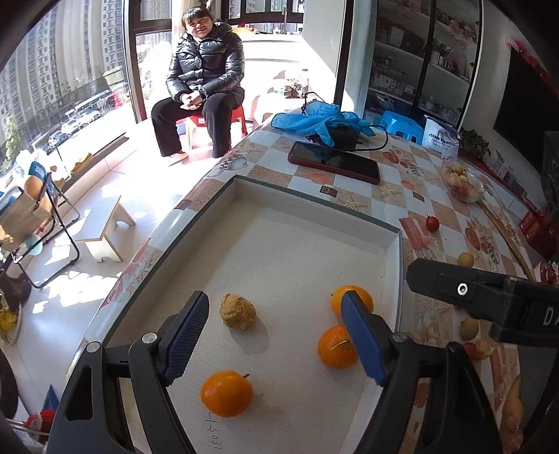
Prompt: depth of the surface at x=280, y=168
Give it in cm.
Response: 33.1 cm

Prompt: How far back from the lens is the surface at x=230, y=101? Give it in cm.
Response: 104.3 cm

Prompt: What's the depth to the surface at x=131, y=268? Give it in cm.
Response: 19.4 cm

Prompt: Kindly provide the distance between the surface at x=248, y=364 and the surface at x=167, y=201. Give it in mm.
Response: 1117 mm

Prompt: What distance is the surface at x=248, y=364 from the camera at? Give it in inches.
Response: 5.9 in

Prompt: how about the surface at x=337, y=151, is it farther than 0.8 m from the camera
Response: no

